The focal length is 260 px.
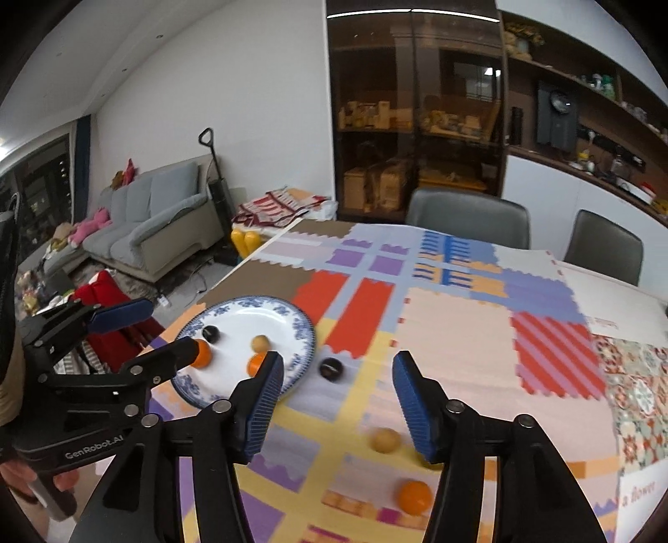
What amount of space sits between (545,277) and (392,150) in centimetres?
105.4

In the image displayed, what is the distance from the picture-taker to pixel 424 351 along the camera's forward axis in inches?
13.02

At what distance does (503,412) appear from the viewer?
23.7 cm

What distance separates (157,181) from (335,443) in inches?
107.29

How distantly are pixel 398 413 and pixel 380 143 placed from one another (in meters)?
1.324

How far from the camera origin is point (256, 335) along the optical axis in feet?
1.194

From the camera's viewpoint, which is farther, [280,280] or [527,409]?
[280,280]

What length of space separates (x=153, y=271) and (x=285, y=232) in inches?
59.09

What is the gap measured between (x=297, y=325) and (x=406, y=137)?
1.110 metres

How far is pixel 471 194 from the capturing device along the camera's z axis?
62.8 cm

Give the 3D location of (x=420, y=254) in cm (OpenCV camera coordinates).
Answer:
(18.1, -7.5, 54.7)

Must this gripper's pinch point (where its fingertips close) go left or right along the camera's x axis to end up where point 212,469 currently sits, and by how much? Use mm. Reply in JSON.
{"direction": "left", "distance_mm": 35}

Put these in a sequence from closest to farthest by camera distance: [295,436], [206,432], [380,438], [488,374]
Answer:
[206,432], [380,438], [295,436], [488,374]

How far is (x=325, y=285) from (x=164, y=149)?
107.04 inches

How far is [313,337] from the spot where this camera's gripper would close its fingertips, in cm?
21.9

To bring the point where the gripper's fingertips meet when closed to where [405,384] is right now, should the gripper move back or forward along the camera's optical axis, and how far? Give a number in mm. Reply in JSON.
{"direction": "back", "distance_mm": 30}

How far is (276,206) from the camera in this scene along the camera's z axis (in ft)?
4.894

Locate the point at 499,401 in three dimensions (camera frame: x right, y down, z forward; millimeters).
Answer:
(198, 140, 250)

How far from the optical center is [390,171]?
1.272 metres

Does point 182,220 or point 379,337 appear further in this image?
point 182,220

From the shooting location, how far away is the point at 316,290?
17.80 inches

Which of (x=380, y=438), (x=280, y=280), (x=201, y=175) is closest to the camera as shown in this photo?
(x=380, y=438)

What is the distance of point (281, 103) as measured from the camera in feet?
4.563

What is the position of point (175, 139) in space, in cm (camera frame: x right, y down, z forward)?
(-157.9, -144.0, 182.3)

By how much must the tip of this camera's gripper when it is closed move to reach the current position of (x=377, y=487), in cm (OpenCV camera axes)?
(3.7, 15.5, 6.2)

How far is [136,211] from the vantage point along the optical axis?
2140 millimetres

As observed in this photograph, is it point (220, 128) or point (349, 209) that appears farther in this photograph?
point (220, 128)
